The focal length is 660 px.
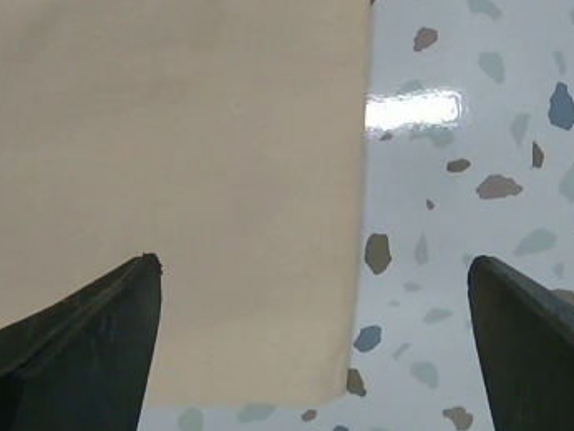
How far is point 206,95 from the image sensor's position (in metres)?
0.26

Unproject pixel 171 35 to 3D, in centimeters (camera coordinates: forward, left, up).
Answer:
(25.0, 4.4, 6.9)

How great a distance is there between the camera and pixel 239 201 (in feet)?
0.92

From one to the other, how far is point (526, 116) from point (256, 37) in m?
0.12

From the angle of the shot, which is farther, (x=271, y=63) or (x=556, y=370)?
(x=271, y=63)

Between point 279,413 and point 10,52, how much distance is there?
0.21 metres

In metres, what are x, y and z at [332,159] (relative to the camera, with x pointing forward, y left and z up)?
(0.275, -0.019, 0.024)

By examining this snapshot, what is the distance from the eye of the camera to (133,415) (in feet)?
0.43

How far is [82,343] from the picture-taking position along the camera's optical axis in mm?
103

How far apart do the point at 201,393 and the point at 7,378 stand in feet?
0.80

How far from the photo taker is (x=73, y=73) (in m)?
0.25

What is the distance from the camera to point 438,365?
0.33 metres

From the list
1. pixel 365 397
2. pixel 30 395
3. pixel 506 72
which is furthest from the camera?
pixel 365 397

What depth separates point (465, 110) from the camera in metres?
0.27

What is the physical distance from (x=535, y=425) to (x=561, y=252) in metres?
0.22

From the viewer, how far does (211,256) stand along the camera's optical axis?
0.29m

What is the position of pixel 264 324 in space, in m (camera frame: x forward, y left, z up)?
(0.304, 0.010, -0.050)

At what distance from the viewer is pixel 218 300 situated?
29.7 centimetres

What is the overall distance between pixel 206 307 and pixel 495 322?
0.19 m

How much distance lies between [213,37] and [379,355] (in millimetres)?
170

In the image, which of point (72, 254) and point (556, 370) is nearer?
point (556, 370)

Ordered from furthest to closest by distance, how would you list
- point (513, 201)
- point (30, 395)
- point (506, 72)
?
point (513, 201) > point (506, 72) > point (30, 395)

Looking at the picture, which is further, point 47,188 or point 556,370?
point 47,188
